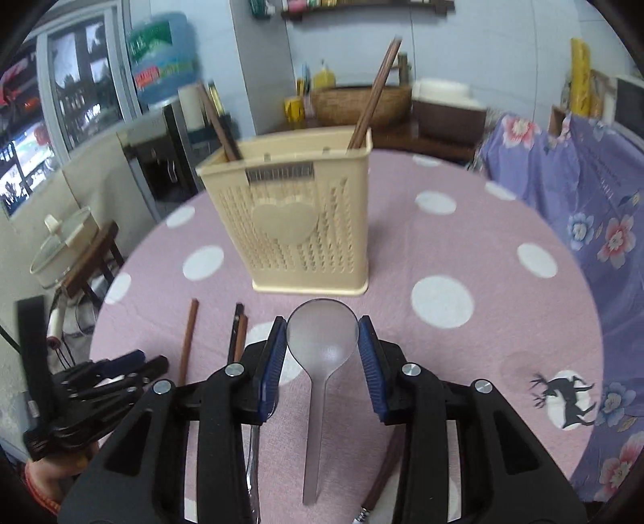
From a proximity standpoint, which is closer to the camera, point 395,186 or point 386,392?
point 386,392

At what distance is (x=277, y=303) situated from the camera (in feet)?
0.872

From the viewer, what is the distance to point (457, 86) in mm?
468

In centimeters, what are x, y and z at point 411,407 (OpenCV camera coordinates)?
(2.6, 4.3, 6.0)

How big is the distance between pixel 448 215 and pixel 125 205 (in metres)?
1.171

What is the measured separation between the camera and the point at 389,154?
54.6 cm

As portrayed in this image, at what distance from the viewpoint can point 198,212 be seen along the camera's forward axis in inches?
17.87

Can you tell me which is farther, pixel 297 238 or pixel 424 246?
pixel 424 246

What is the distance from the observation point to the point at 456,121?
1.728ft

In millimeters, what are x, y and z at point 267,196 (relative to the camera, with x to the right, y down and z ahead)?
(-43, -50, 186)

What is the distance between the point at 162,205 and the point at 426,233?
43.09 inches

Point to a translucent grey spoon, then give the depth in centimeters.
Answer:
[322,343], 11.6 centimeters

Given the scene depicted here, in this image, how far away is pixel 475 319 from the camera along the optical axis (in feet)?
0.704

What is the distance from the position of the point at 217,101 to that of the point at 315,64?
105.7 cm

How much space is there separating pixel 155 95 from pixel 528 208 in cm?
117.7

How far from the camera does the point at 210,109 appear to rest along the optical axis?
0.192 m

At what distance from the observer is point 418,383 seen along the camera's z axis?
0.218ft

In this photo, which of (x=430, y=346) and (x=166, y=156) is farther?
(x=166, y=156)

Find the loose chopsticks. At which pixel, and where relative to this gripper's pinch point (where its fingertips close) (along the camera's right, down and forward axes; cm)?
[188,338], offset (-15.0, 5.1, 10.8)

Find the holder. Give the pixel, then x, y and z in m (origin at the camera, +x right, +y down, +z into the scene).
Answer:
(298,217), at (-0.020, -0.034, 0.197)
